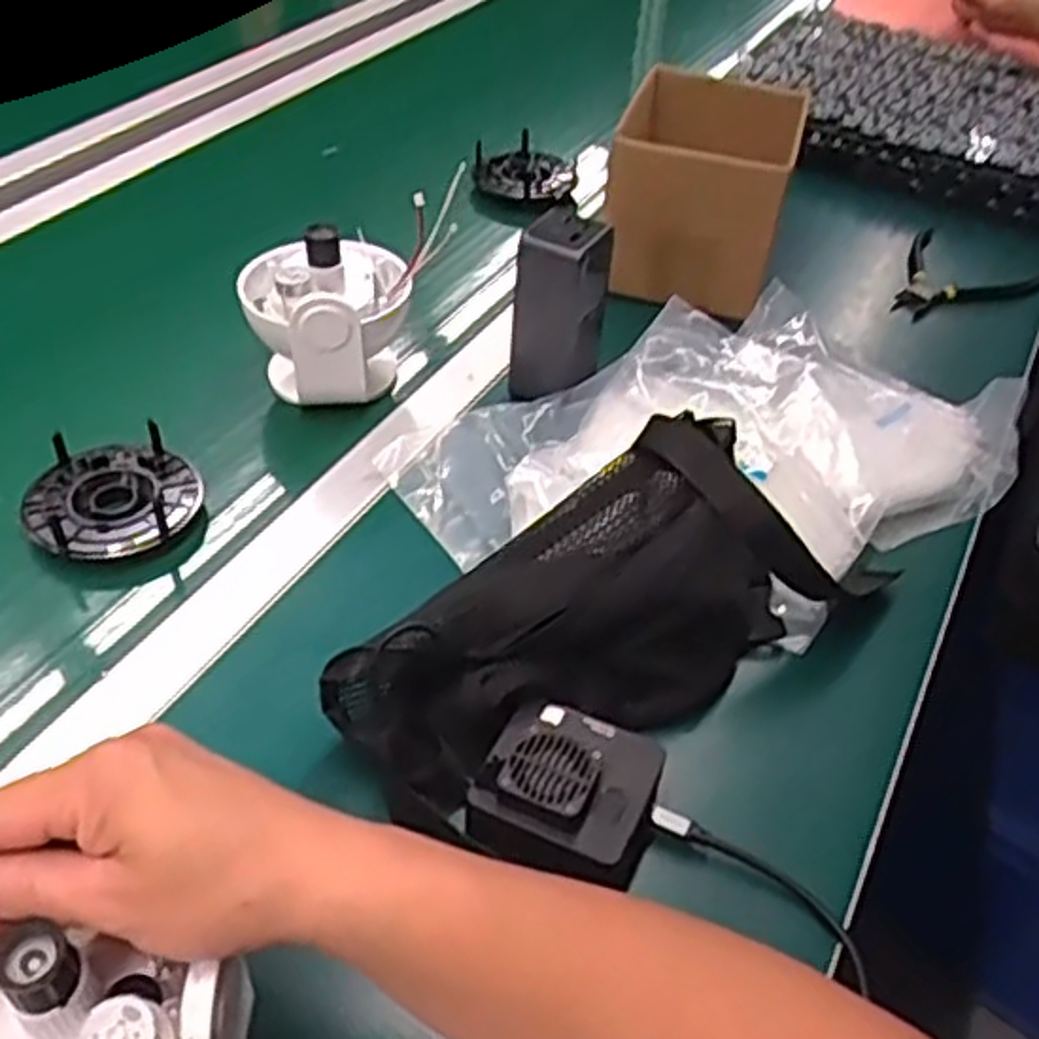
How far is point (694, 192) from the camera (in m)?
0.769
